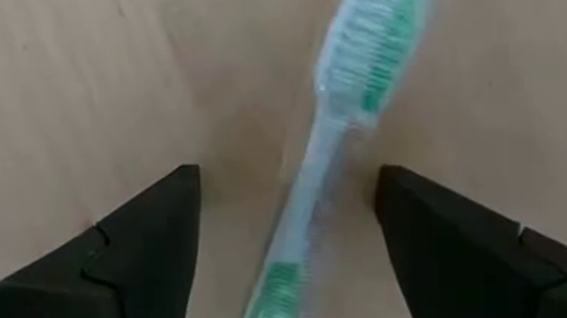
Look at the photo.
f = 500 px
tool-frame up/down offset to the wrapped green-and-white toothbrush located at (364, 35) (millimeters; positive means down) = -33
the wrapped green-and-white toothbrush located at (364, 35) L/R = right
